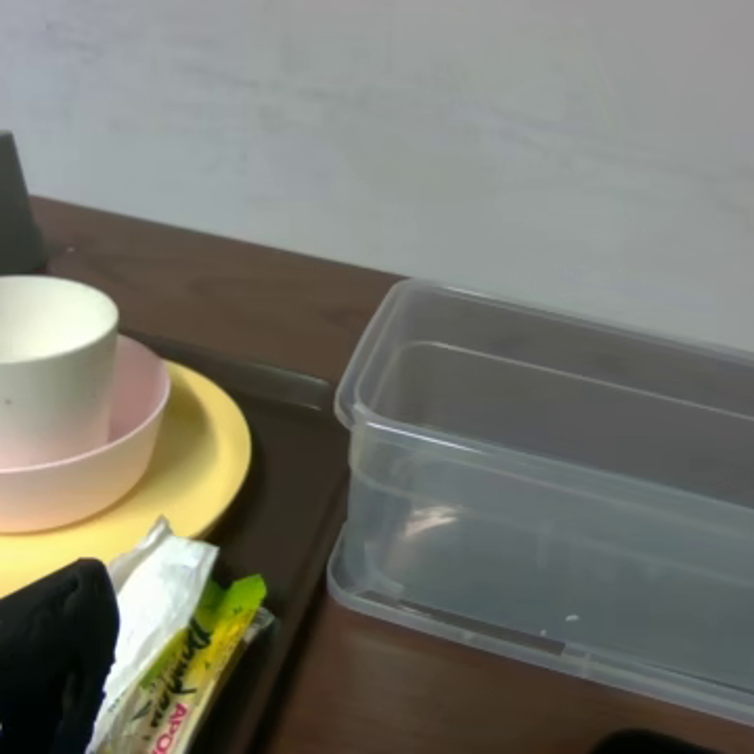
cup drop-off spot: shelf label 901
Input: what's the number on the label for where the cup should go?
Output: 901
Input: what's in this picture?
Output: a dark tray with stacked dishes and some wrappers on it, next to a clear plastic container on a brown wooden surface.
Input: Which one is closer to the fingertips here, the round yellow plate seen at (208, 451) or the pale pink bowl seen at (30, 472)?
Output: the pale pink bowl
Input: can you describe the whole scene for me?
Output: on the left, a dark tray holds a white cup inside a pink bowl on a yellow plate, with some crumpled wrappers in front. to the right, a clear plastic container sits on a brown wooden surface. there's a plain pale wall behind, and dark shapes poke in at the bottom edge.
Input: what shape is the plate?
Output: round
